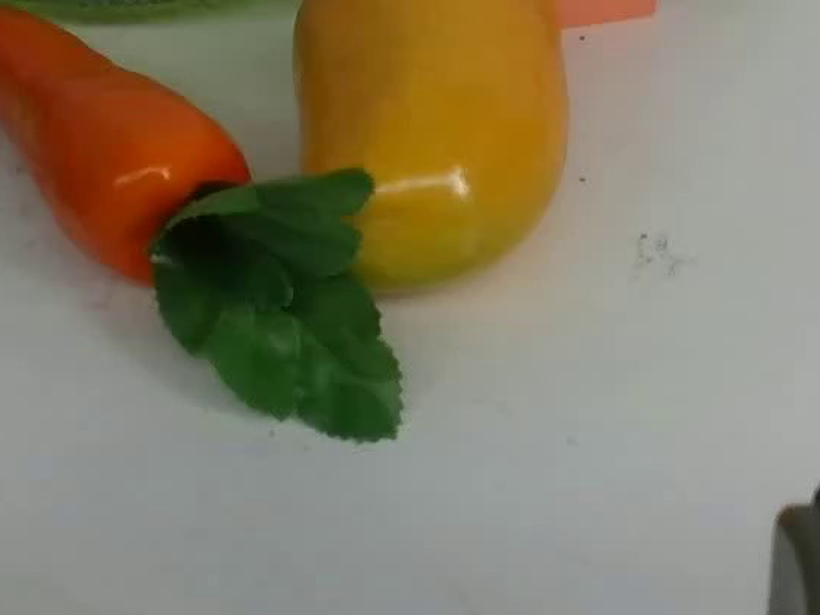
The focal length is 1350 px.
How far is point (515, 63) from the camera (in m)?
0.302
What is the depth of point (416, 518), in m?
0.268
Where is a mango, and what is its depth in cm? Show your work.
Position in the image: (433, 86)
Edge pixels: (299, 115), (567, 82)
Apparent size = √((567 − 299)² + (115 − 82)²) = 270 px
Physical size ≈ 6.2 cm
Distance from the camera = focal length × physical size / apparent size = 1350 × 6.2 / 270 = 31.0 cm
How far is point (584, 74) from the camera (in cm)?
37.5
